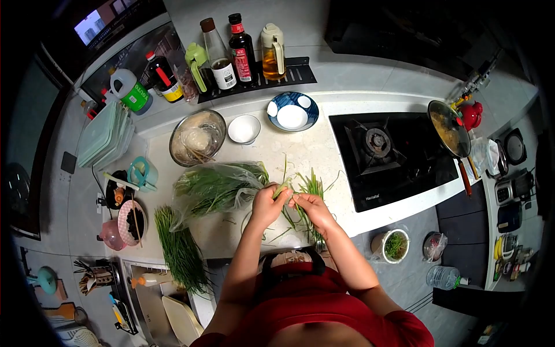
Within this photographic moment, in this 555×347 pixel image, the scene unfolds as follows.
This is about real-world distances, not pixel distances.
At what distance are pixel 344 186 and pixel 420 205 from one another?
1.346 ft

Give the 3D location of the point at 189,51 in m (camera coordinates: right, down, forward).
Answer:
(-0.247, -0.349, 0.367)

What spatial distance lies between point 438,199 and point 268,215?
0.87 meters

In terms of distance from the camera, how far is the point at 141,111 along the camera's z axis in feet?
2.10

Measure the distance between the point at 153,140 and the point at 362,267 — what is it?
3.354 ft

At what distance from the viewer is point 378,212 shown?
0.62 metres

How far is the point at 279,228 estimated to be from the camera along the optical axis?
0.61 meters

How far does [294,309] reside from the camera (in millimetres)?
215

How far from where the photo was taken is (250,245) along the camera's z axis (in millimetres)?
358

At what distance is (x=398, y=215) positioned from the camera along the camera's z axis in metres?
0.60

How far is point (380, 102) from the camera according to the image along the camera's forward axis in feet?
2.58

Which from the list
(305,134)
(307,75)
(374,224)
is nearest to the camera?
(307,75)

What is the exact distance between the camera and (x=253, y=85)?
1.732 feet

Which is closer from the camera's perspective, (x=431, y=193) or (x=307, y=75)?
(x=307, y=75)

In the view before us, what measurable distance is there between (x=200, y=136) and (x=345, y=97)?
688 millimetres

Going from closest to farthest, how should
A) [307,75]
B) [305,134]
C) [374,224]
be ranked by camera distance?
1. [307,75]
2. [374,224]
3. [305,134]

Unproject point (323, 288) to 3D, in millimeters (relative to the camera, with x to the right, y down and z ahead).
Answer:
(111, 276, 359)

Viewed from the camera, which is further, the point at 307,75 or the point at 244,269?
the point at 307,75

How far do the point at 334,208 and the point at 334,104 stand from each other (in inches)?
18.82

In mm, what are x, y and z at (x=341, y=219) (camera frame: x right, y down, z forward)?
(238, 166, 617)

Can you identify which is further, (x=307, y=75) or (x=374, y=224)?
(x=374, y=224)

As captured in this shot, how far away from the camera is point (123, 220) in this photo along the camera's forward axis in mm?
565

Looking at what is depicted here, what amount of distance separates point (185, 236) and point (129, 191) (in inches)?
16.92
